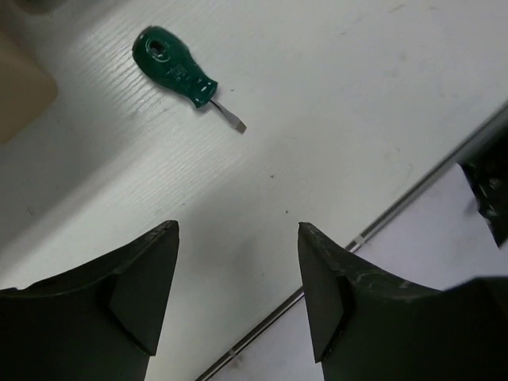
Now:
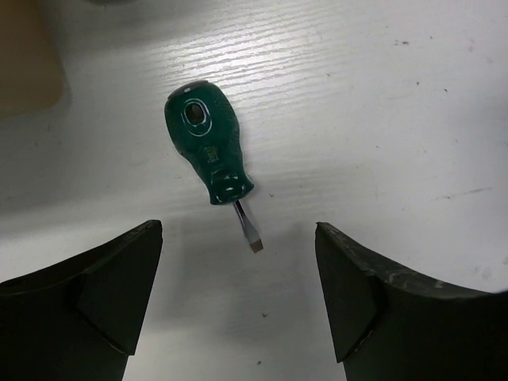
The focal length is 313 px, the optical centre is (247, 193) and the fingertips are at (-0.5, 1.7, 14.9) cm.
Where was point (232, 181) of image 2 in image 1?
[202, 83]
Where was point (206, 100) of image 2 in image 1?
[159, 35]
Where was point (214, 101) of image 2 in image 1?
[164, 34]
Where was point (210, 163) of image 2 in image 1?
[181, 77]
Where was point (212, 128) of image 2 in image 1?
[172, 52]
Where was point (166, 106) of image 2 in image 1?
[134, 53]
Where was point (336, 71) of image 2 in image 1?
out of view
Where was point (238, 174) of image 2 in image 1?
[202, 77]
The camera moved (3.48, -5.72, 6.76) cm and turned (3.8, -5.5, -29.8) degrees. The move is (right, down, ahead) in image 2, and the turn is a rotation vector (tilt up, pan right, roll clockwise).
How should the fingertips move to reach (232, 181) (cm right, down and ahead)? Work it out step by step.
Match in image 1: (202, 83)
Lens distortion: small
With the camera's turn undone = (202, 83) rotated by (-3.8, 5.5, 29.8) degrees = (286, 105)
Shift in y = 105 - 181 = -76 px
Pixels from centre = 105 - 193 = -88 px
Depth = (focal length * move down - pixels from centre * move ahead) / shift = (313 * (-5.72) - (-88) * 6.76) / (-76) = (-1790.36 - (-594.88)) / (-76) = -1195.48 / (-76) = 15.7 cm
Right of the camera = (x - centre x) * depth / focal length = (232 - 247) * 15.7 / 313 = -0.8 cm
Down from the camera = (y - centre y) * depth / focal length = (181 - 193) * 15.7 / 313 = -0.6 cm
From the fingertips = (right, down, depth) - fingertips = (-0.8, -0.6, 15.7) - (-0.5, 1.7, 14.9) = (-0.3, -2.3, 0.8) cm
Between the fingers? no
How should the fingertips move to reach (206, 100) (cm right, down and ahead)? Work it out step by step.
Match in image 1: (159, 35)
Lens distortion: small
With the camera's turn undone = (159, 35) rotated by (-3.8, 5.5, 29.8) degrees = (272, 47)
Shift in x = 272 - 206 = 66 px
Pixels from centre = 272 - 247 = 25 px
Depth = (focal length * move right - pixels from centre * move ahead) / shift = (313 * 3.48 - 25 * 6.76) / 66 = (1089.24 - 169) / 66 = 920.24 / 66 = 13.9 cm
Right of the camera = (x - centre x) * depth / focal length = (206 - 247) * 13.9 / 313 = -1.8 cm
Down from the camera = (y - centre y) * depth / focal length = (100 - 193) * 13.9 / 313 = -4.1 cm
From the fingertips = (right, down, depth) - fingertips = (-1.8, -4.1, 13.9) - (-0.5, 1.7, 14.9) = (-1.3, -5.8, -1.0) cm
Between the fingers? no
